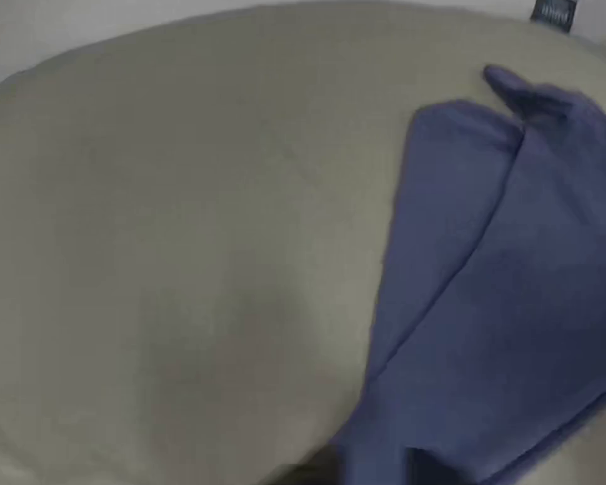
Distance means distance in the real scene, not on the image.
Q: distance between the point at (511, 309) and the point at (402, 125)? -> 22 cm.
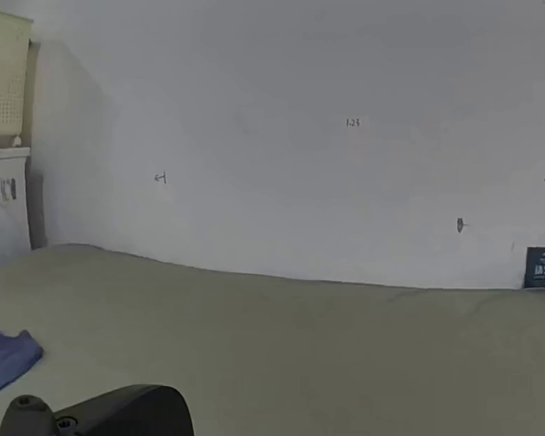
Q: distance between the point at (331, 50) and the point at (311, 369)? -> 87 cm.
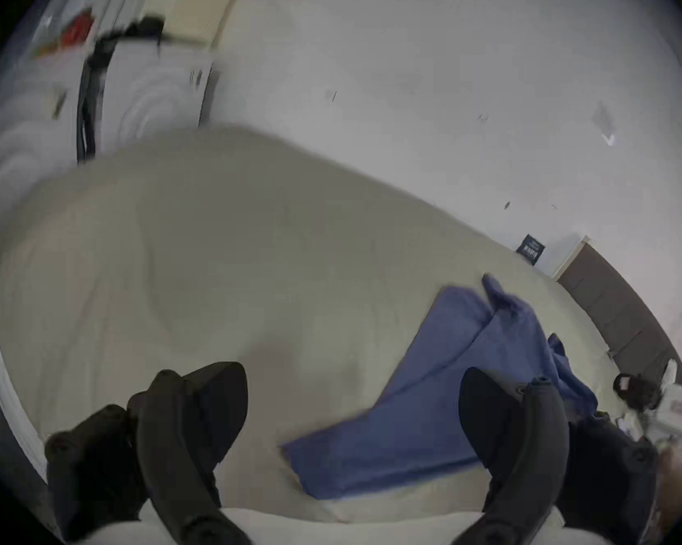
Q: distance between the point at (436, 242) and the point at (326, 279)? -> 40 cm.
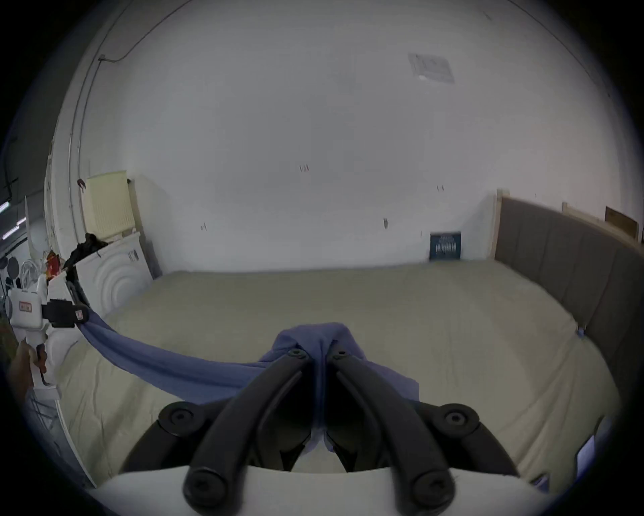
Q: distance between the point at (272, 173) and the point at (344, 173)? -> 33 cm.
